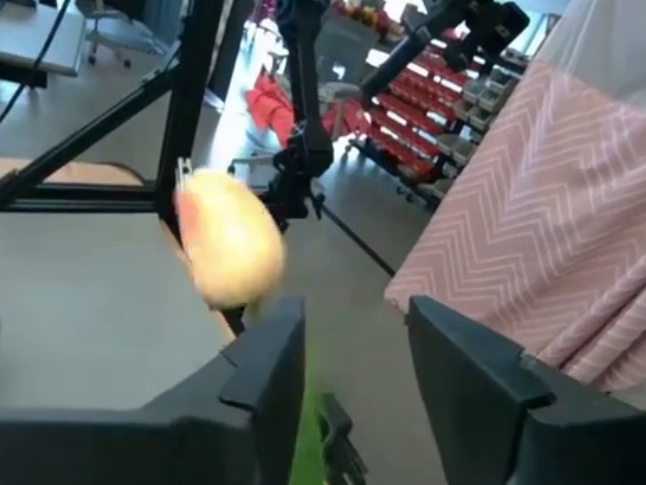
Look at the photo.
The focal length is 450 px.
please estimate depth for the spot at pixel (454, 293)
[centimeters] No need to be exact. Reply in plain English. The spot at pixel (454, 293) is at a depth of 209 cm.
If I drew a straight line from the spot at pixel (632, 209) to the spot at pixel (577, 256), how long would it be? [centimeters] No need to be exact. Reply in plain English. A straight line from the spot at pixel (632, 209) to the spot at pixel (577, 256) would be 24 cm long.
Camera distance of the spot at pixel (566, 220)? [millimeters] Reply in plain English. The spot at pixel (566, 220) appears at a camera distance of 1722 mm.
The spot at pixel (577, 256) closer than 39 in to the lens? No
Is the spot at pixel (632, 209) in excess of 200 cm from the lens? No
